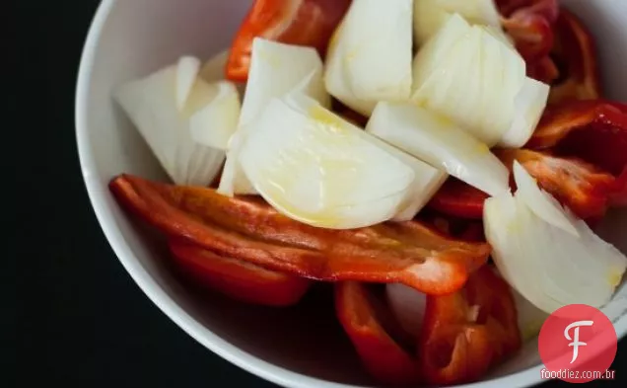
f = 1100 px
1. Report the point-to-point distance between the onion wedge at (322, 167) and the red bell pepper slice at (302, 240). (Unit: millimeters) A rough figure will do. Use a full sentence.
The real-world distance between the onion wedge at (322, 167) and the red bell pepper slice at (302, 240) is approximately 27 millimetres.
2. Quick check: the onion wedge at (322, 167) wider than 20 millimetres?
Yes
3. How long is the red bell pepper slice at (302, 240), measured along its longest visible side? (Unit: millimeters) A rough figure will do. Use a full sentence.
At its longest, the red bell pepper slice at (302, 240) measures roughly 120 millimetres.
